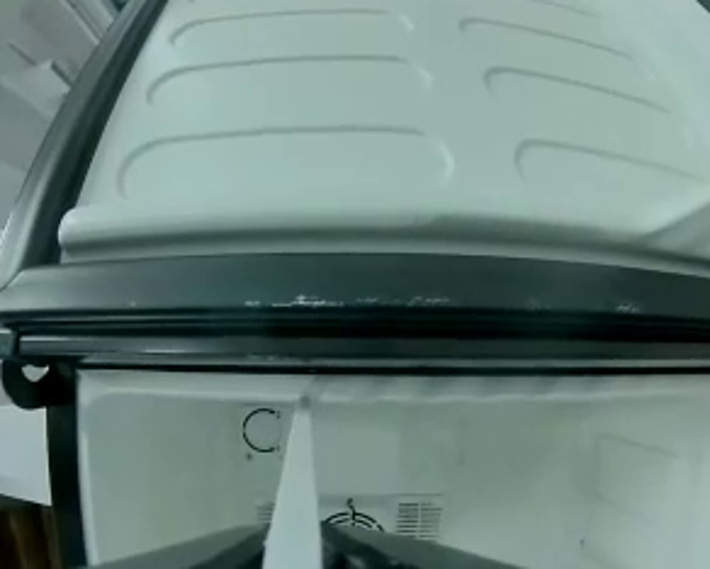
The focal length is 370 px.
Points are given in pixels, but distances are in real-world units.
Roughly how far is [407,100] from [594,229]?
4.18 inches

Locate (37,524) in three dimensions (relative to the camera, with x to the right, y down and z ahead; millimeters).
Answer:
(-1773, 1298, 1320)

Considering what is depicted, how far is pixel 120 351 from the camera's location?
0.122 metres

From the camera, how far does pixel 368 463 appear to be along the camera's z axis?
354 millimetres

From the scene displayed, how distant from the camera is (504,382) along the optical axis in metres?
0.171

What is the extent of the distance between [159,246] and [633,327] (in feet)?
0.605

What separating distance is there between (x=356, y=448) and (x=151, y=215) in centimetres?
31.3

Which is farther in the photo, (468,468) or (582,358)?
(468,468)

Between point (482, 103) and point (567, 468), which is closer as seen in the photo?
point (482, 103)

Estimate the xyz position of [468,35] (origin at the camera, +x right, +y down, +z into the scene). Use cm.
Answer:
(7.4, -15.8, 21.7)

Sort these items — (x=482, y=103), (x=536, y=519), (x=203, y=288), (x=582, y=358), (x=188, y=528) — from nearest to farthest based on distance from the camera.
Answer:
(x=203, y=288) < (x=582, y=358) < (x=482, y=103) < (x=188, y=528) < (x=536, y=519)

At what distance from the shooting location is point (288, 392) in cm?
16.4

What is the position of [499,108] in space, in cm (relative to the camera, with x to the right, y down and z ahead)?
(7.6, -9.3, 18.6)

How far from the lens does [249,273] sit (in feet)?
0.395

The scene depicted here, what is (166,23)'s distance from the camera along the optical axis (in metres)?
0.216

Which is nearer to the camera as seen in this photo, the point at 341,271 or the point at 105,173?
the point at 341,271

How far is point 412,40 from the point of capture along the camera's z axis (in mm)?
209

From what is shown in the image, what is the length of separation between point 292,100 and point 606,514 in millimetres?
439

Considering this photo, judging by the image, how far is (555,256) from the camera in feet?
0.451

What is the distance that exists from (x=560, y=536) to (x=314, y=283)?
16.70 inches

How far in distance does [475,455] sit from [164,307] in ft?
1.184

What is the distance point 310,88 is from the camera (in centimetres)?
18.4

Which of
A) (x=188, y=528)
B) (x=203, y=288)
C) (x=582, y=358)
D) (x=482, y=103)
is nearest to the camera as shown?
(x=203, y=288)
